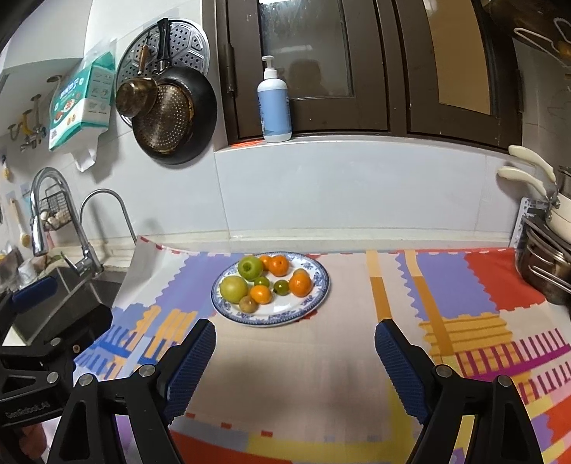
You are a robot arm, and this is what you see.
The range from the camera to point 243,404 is 23.1 centimeters.
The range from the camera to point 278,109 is 42.5 centimeters.
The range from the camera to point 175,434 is 18.5 centimeters.
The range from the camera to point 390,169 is 42.9 centimeters.
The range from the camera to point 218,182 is 50.6 centimeters.
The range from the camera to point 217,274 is 49.8 centimeters.
